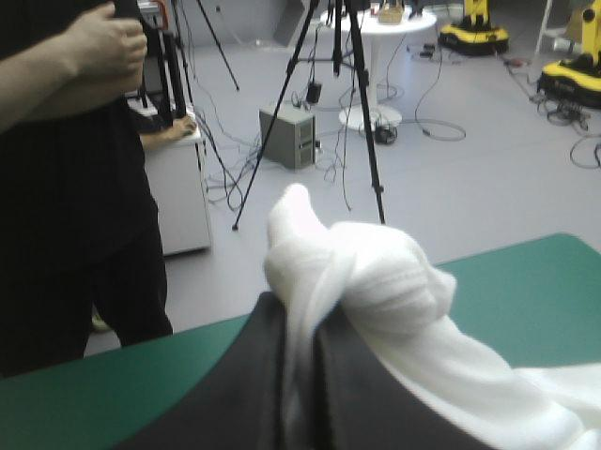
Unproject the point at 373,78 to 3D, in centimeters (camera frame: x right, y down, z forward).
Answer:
(55.3, -90.6, 340.4)

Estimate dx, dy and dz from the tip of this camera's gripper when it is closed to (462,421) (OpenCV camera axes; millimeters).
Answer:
(43, 28, 7)

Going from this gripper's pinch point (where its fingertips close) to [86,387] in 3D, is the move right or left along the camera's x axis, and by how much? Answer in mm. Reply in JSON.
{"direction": "left", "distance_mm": 322}

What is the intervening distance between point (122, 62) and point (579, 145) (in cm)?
322.0

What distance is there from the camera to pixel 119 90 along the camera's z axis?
0.743m

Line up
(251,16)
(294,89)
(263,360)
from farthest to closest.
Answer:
(251,16) > (294,89) > (263,360)

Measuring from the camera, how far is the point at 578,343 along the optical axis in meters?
0.755

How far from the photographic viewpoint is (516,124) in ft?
11.198

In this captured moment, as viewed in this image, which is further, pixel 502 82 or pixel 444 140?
pixel 502 82

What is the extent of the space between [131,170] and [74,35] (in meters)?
0.348

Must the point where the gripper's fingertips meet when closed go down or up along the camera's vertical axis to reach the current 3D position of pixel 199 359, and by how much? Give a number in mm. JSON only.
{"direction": "down", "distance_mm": 224}

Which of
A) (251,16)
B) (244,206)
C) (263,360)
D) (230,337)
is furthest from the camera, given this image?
(251,16)

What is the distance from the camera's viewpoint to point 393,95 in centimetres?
399.9

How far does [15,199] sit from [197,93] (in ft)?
10.939

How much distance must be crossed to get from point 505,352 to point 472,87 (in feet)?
12.214

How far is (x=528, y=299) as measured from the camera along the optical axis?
84.1 centimetres

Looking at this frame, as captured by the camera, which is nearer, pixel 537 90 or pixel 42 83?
pixel 42 83

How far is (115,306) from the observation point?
109.4 cm

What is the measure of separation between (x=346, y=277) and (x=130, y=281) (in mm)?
1044

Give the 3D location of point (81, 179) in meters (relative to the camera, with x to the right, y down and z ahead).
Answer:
(-0.395, -0.041, 0.854)

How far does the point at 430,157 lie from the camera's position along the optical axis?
303.7cm

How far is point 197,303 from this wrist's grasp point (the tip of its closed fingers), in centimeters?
200.5

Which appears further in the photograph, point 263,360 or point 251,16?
point 251,16

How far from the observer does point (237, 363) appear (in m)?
0.082

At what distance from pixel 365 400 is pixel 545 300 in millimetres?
892

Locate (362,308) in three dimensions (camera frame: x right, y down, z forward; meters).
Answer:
(0.016, 0.027, 0.116)

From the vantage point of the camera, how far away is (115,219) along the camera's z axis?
940 millimetres
